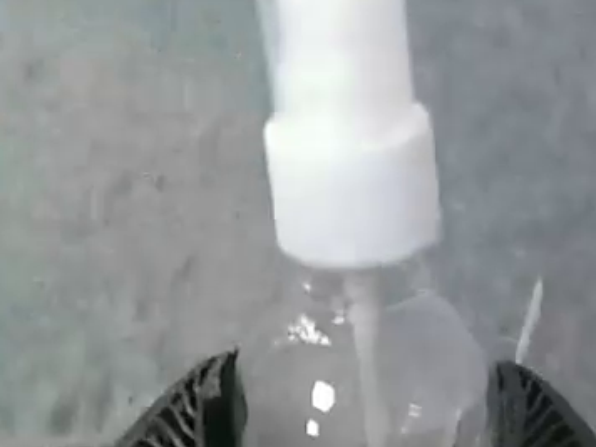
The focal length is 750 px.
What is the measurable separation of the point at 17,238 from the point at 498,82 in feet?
0.801

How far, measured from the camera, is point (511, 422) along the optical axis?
0.346 feet

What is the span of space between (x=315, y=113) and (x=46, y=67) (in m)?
0.378

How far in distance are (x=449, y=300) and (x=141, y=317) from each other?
13.0 cm

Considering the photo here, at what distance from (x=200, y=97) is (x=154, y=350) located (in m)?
0.148

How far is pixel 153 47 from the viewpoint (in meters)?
0.438

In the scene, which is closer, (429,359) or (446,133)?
(429,359)

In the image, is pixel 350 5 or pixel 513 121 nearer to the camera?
pixel 350 5

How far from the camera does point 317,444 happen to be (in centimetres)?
10.8

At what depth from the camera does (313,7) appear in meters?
0.092

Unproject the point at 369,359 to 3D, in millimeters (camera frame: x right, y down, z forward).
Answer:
(10, 19, 104)

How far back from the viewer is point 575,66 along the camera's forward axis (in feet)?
1.251

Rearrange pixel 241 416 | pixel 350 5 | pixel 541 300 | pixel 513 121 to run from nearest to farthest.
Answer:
pixel 350 5
pixel 241 416
pixel 541 300
pixel 513 121

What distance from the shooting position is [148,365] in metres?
0.316

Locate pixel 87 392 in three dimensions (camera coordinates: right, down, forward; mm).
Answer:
(-83, 67, 313)

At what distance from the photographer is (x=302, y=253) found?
0.103 m

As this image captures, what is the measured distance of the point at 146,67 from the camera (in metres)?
0.429

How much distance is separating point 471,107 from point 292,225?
29.2 centimetres

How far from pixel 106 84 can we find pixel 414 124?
13.82 inches

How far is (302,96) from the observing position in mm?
98

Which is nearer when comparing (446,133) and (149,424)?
(149,424)

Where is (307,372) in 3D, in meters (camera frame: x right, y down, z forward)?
(0.001, 0.021, 0.106)

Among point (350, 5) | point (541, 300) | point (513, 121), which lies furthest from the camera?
point (513, 121)
